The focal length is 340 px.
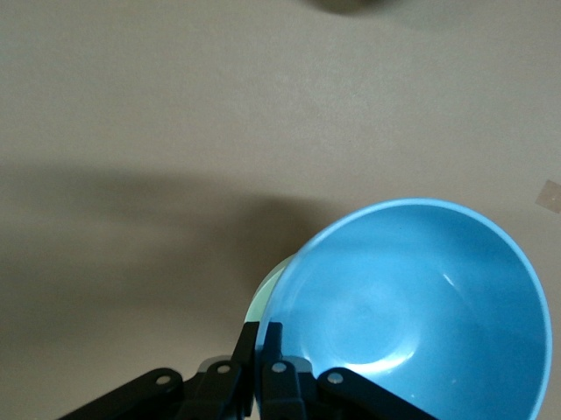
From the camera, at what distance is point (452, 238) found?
15.2 cm

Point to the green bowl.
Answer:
[266, 295]

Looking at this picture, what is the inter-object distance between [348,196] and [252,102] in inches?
4.13

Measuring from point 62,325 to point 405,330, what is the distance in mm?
259

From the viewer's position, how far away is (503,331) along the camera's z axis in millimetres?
155

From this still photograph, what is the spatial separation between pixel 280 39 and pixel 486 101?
0.173 metres

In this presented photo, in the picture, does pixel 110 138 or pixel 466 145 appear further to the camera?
pixel 466 145

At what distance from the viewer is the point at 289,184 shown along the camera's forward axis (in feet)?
0.878

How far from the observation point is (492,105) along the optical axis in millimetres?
276

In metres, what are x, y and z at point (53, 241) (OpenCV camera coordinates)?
(-0.172, 0.021, 0.253)

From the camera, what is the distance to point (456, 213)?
0.465 ft

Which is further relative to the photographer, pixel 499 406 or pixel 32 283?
pixel 32 283

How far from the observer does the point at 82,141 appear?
0.240m

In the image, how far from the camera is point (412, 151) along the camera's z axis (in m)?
0.276

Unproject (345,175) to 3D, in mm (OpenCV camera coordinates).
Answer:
(50, -31, 273)

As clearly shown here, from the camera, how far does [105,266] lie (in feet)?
0.861

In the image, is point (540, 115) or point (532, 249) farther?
point (532, 249)

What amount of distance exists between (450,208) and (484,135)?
7.29 inches
